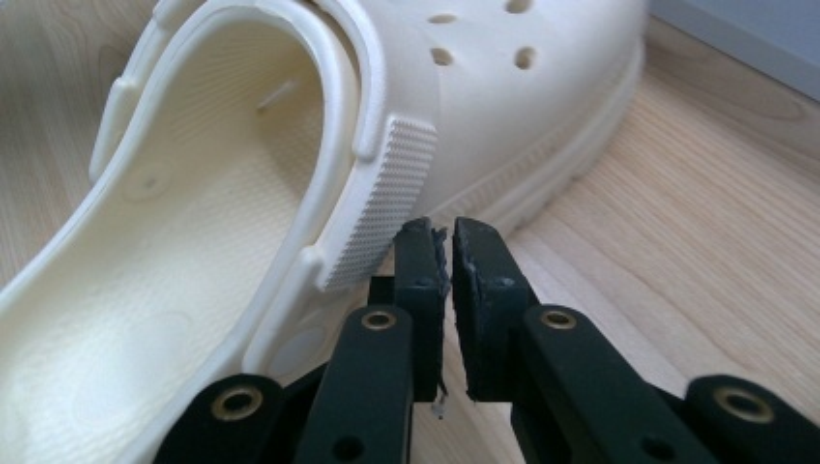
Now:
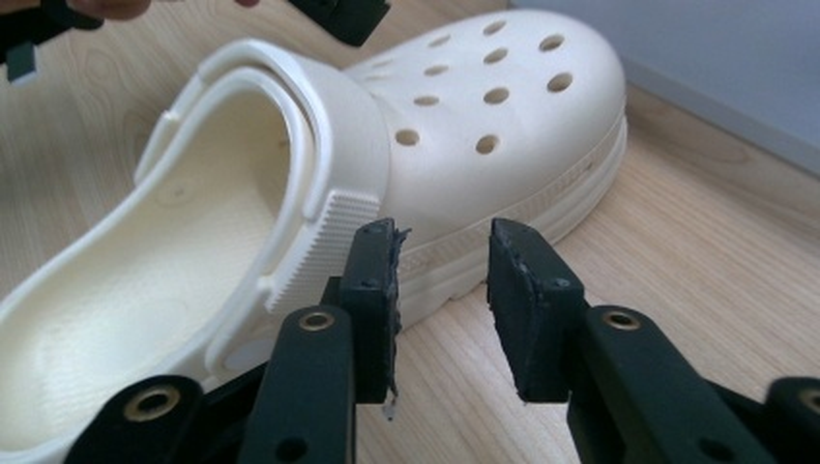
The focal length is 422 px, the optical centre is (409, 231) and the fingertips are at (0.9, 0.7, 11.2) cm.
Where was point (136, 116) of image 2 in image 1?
[112, 53]
